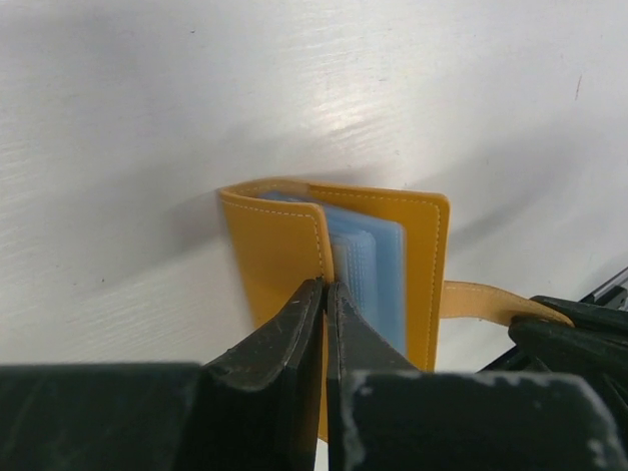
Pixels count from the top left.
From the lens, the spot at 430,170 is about 24.1 cm away.
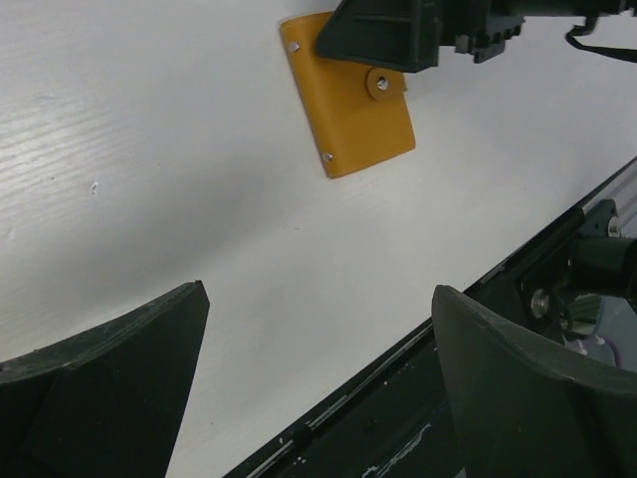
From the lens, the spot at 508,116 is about 40.2 cm away.
